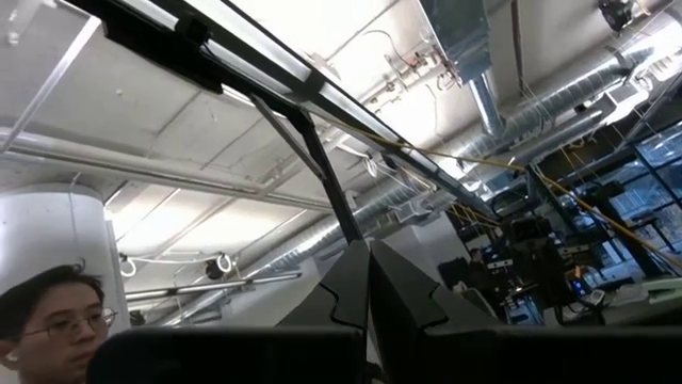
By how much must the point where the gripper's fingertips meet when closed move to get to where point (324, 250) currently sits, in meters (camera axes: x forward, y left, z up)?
(5.487, 0.233, -0.872)

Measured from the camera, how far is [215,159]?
319.7cm

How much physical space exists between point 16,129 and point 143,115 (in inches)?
27.33

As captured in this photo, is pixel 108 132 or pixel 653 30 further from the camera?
pixel 653 30

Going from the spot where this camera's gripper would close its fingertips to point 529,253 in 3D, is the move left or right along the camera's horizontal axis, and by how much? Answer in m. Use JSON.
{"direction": "right", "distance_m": 0.338}

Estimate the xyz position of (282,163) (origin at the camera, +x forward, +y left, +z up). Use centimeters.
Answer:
(369.6, 59.1, 33.4)

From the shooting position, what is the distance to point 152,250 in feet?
13.39

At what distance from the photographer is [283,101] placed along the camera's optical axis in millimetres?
957

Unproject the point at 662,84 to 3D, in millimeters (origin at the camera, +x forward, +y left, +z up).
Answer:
(4072, -3859, 1312)

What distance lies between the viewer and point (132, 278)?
14.342 ft

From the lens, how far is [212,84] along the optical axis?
764mm

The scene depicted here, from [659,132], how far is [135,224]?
6931 millimetres

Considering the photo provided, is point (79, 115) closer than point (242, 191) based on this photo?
Yes

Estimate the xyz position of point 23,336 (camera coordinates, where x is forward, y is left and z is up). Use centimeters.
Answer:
(64.7, 59.3, -26.7)

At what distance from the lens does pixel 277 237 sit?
16.977 ft

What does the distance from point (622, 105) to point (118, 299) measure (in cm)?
587.9

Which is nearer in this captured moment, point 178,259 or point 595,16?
point 595,16

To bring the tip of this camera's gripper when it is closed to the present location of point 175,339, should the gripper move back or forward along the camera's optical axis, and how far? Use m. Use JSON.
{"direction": "back", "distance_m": 0.074}

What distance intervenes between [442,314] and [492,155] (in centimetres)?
512.9

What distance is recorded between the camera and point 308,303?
0.07 m

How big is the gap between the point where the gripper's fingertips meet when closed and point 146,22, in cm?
72.1

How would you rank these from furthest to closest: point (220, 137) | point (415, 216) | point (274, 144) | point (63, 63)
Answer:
point (415, 216), point (274, 144), point (220, 137), point (63, 63)

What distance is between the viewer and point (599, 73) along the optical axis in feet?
12.97

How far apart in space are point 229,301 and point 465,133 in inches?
171.57

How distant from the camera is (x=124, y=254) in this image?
3.89m

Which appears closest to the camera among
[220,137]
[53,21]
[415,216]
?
[53,21]

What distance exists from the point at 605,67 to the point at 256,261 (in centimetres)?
525.8
